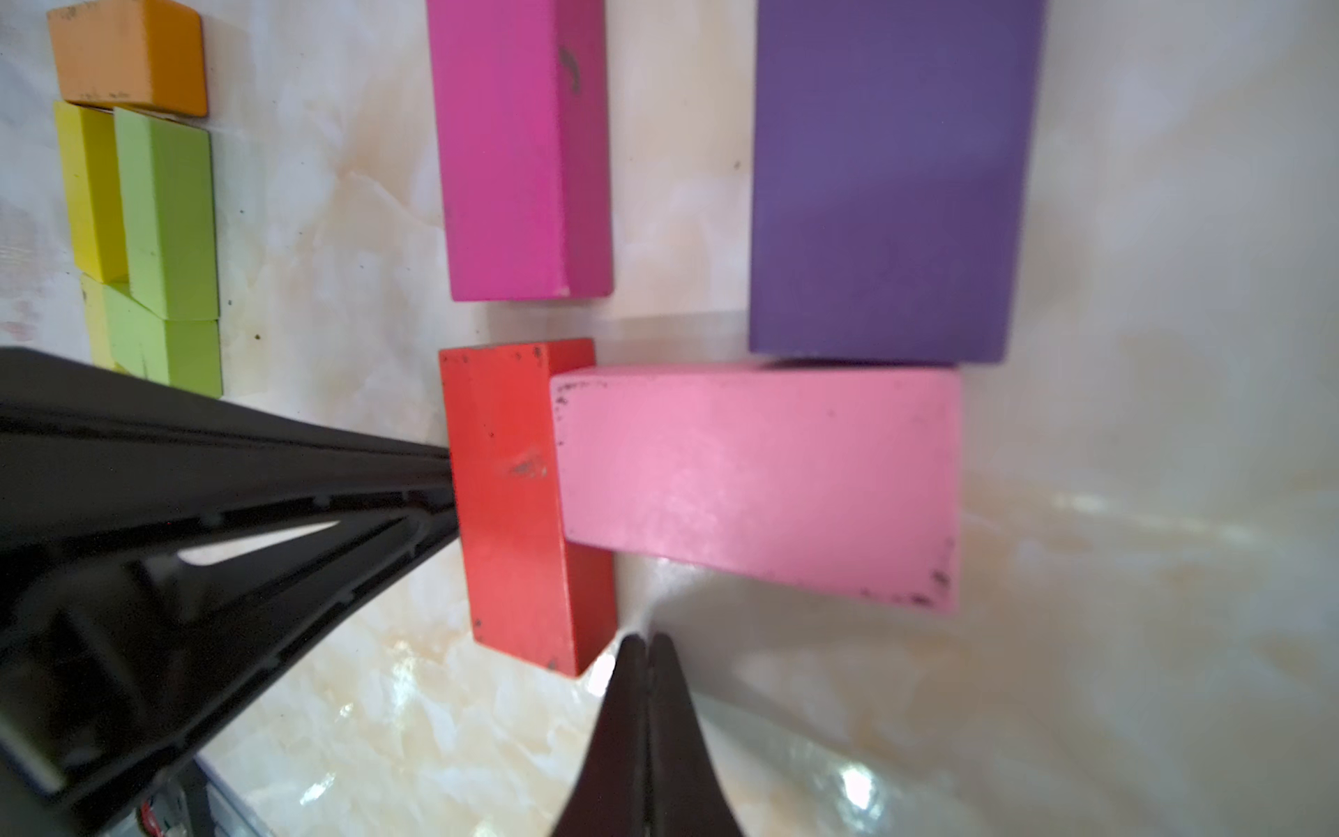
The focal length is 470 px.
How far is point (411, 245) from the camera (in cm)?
11.9
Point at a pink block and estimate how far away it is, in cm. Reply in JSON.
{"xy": [518, 54], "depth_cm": 7.7}
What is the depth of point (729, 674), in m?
0.093
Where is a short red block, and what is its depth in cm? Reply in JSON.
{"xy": [541, 582], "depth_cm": 8.9}
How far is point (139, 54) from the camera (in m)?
0.144
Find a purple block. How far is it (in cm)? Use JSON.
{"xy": [895, 85], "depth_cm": 5.3}
